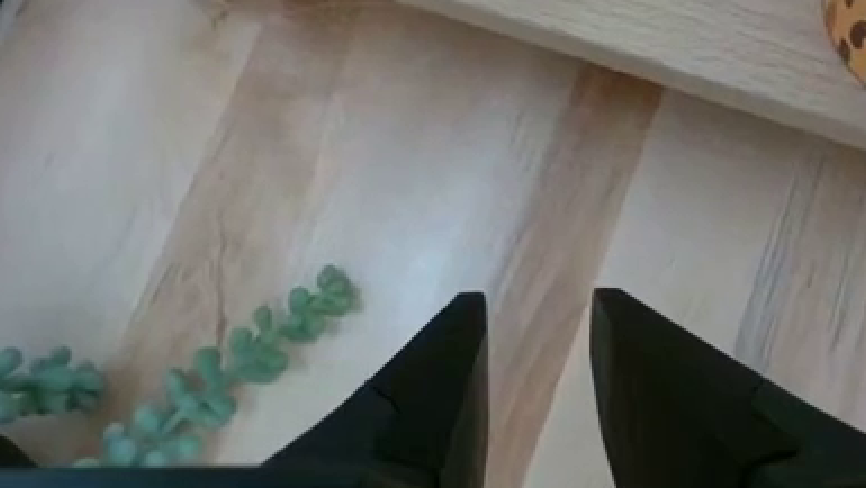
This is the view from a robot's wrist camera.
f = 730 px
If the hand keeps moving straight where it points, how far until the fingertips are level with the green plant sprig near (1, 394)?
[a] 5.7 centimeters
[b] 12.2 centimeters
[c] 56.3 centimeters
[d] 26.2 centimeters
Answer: a
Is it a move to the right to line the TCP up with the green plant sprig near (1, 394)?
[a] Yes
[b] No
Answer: b
